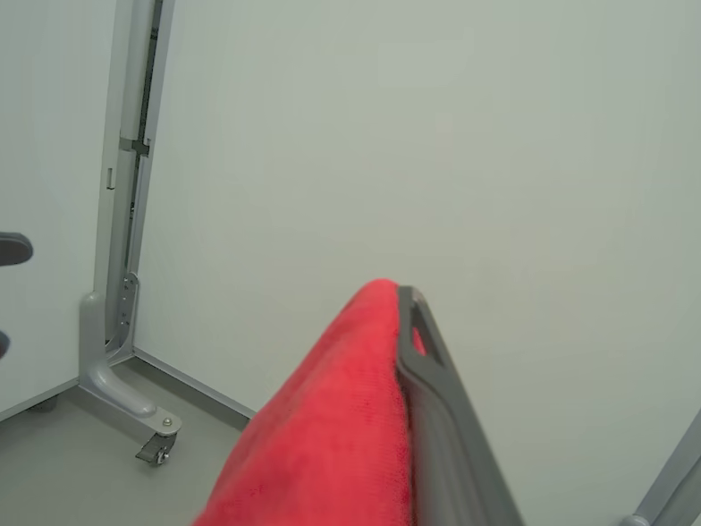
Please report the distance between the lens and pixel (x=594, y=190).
Pixel (x=594, y=190) sits about 21.6 inches away.
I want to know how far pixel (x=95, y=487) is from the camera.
Looks like 28.0 inches.
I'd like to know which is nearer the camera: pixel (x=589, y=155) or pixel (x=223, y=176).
The nearer one is pixel (x=589, y=155).
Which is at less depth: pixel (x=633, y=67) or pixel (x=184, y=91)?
Going with pixel (x=633, y=67).
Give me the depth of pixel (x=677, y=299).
Estimated at 21.2 inches.
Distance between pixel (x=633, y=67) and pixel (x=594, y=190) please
6.0 inches or so.
